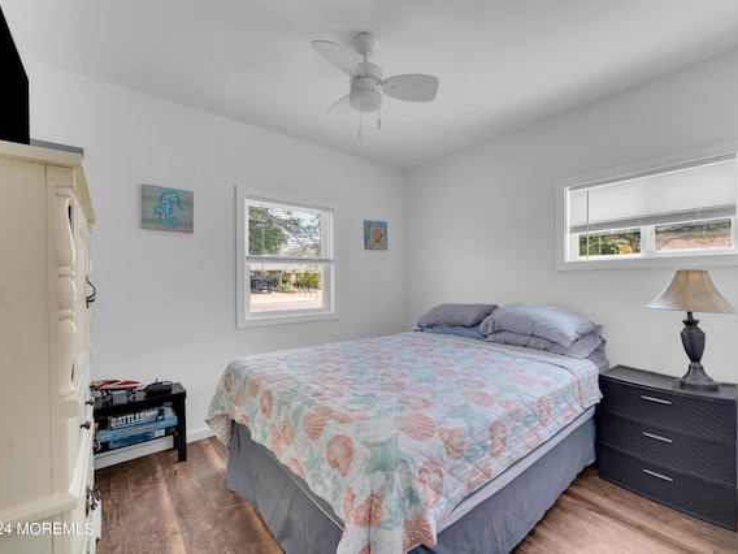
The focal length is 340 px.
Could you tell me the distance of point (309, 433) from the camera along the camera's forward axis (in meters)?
1.36

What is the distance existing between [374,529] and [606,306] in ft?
7.81

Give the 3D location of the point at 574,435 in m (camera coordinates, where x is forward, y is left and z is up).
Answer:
(2.00, -1.23, -0.94)

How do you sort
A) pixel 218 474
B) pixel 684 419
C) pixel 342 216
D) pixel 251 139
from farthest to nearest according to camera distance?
pixel 342 216 > pixel 251 139 > pixel 218 474 > pixel 684 419

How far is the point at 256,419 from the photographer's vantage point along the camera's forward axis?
1.76 m

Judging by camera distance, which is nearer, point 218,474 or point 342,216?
point 218,474

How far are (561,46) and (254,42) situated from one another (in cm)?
182

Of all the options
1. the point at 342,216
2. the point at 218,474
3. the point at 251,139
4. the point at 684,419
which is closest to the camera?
the point at 684,419

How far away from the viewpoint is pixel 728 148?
6.56 ft

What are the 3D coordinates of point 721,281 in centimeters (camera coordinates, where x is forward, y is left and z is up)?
(202, -215, -3)

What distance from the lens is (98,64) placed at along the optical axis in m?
2.29

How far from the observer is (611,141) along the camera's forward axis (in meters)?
2.52

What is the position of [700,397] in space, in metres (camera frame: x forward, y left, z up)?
(1.76, -1.76, -0.64)

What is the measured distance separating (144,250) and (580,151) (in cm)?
348

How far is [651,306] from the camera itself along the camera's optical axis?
1.92m

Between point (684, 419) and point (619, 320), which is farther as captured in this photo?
point (619, 320)

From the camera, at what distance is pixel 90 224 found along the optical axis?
163cm

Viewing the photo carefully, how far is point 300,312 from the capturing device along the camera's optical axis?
3515mm

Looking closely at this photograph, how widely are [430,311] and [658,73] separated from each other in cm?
247

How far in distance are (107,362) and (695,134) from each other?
13.9ft

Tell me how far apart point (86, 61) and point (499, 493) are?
3399mm

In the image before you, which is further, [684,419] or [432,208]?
[432,208]

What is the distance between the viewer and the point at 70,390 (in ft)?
2.56
